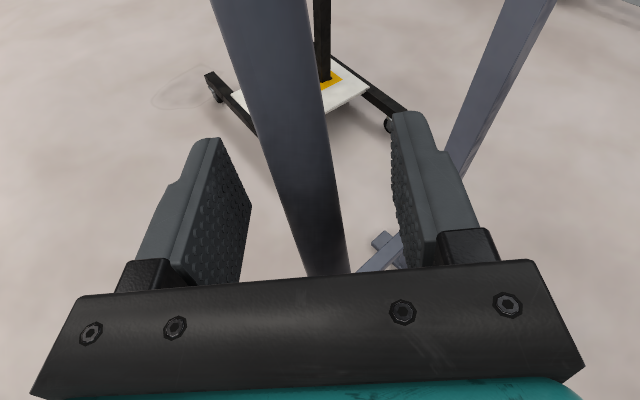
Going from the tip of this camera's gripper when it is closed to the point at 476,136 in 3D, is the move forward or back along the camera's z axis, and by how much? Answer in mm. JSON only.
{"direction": "forward", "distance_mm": 366}

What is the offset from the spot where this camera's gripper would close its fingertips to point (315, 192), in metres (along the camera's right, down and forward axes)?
(0.001, 0.011, -0.026)

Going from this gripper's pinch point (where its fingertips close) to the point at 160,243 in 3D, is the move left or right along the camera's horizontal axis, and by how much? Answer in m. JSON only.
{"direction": "left", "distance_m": 0.039}

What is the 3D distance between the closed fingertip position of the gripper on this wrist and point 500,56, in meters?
0.382

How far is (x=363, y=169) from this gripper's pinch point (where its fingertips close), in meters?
1.019

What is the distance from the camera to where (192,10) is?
5.702 feet

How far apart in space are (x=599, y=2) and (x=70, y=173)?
2.461 m

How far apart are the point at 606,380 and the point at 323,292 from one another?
1.040m

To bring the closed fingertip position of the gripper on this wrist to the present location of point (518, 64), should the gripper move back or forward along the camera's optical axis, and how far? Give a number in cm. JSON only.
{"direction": "forward", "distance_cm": 28.0}

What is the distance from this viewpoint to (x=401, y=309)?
0.200 feet

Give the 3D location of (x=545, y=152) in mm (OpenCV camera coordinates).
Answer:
(764, -161, 1160)

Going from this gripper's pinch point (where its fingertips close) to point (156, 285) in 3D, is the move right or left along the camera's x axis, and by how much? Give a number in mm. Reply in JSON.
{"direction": "left", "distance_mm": 36}

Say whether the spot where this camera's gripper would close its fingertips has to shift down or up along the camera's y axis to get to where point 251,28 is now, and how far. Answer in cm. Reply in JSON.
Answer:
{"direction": "up", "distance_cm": 2.1}

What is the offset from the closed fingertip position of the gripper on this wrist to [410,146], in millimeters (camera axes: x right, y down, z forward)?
(29, -2, -30)

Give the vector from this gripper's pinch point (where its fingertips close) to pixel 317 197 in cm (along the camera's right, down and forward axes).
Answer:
(0.2, 1.3, -2.4)

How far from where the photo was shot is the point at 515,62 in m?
0.397

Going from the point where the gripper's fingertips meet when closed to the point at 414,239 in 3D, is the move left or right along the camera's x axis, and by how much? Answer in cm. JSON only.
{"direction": "right", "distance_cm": 2.7}

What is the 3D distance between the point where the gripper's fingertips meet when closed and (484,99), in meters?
0.408

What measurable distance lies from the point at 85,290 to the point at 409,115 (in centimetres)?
108.1

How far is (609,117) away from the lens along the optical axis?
124.7 centimetres
